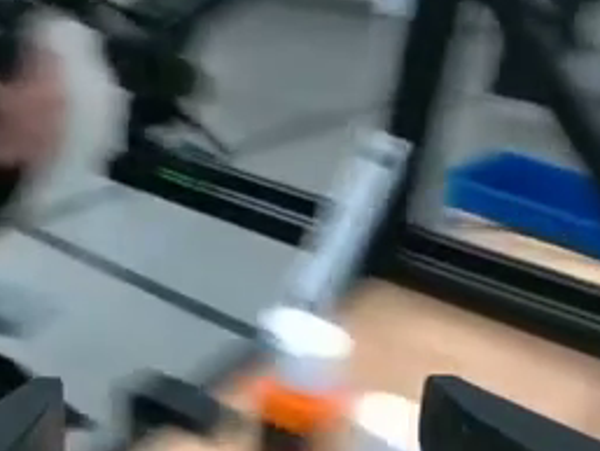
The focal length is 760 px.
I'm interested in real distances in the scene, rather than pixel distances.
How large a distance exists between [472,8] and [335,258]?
0.570 feet

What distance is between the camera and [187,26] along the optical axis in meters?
0.601

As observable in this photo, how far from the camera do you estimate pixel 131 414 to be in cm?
38.7

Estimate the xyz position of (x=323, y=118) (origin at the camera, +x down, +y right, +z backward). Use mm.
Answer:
(-455, 83, -3362)

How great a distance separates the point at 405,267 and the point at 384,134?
98mm

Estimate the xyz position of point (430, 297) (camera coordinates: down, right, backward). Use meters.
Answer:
(0.052, 0.090, -0.560)

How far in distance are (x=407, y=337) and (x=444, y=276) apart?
0.236ft

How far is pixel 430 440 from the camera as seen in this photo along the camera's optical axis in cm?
10.5

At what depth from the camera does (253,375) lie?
438mm

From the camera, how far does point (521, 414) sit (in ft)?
0.301

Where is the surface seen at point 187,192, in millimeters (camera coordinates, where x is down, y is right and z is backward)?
(-28, -99, -658)

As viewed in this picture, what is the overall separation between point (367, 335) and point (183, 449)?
170 mm

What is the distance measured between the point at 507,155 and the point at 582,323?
6.439ft

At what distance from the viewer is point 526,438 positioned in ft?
0.277

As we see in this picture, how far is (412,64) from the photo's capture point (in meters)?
0.515

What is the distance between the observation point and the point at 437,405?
0.102 metres

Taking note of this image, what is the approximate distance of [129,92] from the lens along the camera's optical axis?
64.1 centimetres

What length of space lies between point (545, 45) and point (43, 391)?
0.452 m
